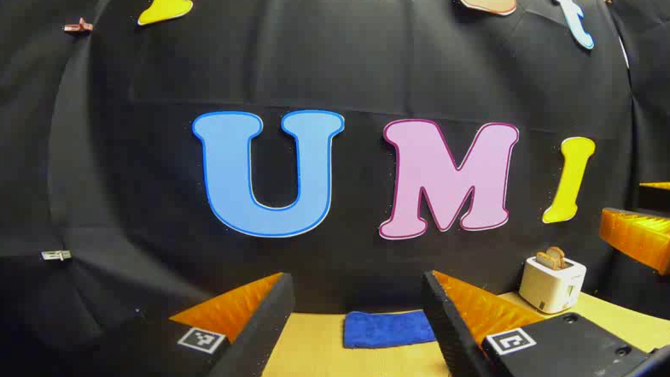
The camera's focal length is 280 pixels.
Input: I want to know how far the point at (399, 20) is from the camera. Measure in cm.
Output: roughly 52.5 centimeters
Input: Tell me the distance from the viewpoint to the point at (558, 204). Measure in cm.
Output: roughly 59.8 centimeters
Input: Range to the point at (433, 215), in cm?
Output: roughly 60.0 centimeters
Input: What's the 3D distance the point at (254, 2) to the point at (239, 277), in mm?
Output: roughly 799 millimeters
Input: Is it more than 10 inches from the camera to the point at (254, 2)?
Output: yep
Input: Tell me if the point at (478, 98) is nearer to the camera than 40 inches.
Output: yep
